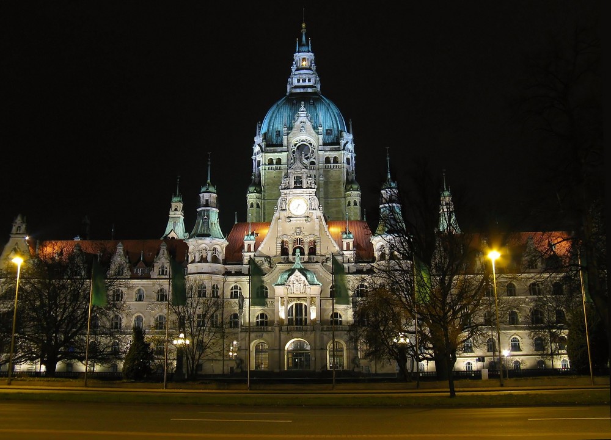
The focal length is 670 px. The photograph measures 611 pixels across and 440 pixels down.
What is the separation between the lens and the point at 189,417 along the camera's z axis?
73.1 feet

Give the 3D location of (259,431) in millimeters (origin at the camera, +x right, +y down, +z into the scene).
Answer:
(-1291, 5932, 18656)

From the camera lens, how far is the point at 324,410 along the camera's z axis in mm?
25094

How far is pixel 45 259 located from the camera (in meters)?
71.4

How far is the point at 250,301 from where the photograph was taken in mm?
51438

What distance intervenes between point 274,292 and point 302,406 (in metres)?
51.4

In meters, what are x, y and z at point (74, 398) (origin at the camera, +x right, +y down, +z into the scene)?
(-10.23, 7.94, 29.56)

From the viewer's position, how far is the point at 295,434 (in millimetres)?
18031

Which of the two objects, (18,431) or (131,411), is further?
(131,411)

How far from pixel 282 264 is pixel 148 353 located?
2718 centimetres

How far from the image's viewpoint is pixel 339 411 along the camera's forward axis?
972 inches

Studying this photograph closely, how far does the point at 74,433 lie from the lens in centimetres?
1808

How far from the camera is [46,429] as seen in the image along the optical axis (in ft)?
61.9

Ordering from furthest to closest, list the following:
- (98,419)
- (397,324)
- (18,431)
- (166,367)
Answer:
(397,324)
(166,367)
(98,419)
(18,431)

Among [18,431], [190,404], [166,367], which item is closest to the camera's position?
[18,431]

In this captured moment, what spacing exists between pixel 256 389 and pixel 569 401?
1886 centimetres

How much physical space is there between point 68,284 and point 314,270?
27233 millimetres

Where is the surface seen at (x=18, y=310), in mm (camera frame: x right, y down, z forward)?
(-26484, 8405, 61562)

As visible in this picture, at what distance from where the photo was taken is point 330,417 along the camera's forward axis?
883 inches

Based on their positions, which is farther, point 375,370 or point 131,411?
point 375,370

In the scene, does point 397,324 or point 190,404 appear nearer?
point 190,404

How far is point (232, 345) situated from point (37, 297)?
75.9 ft

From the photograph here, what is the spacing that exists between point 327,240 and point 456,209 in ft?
122
